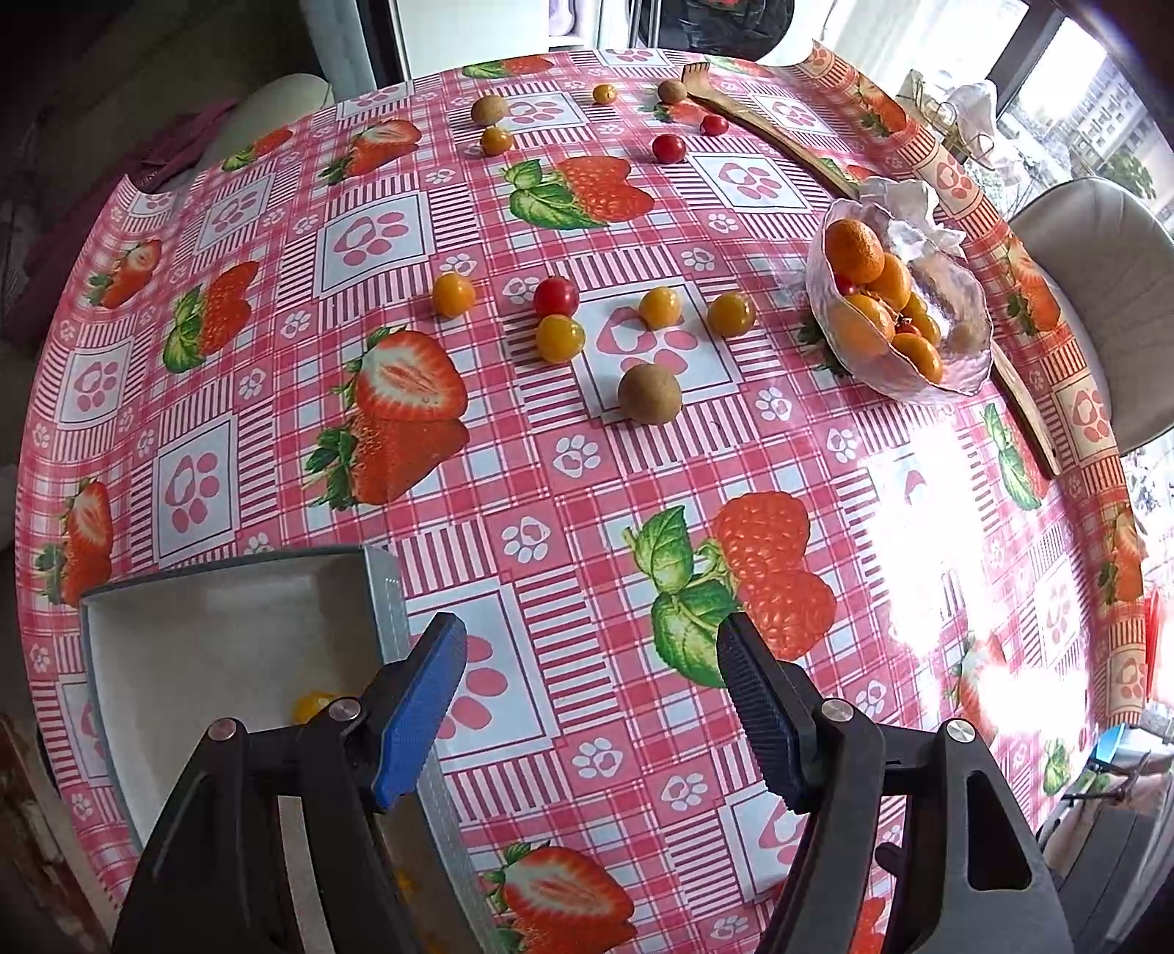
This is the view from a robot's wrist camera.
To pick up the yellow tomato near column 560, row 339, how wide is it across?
2.2 cm, roughly.

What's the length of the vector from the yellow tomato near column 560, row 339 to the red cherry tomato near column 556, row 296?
About 2.4 cm.

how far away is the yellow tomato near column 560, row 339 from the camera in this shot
The camera is 18.7 cm from the yellow tomato near column 560, row 339.

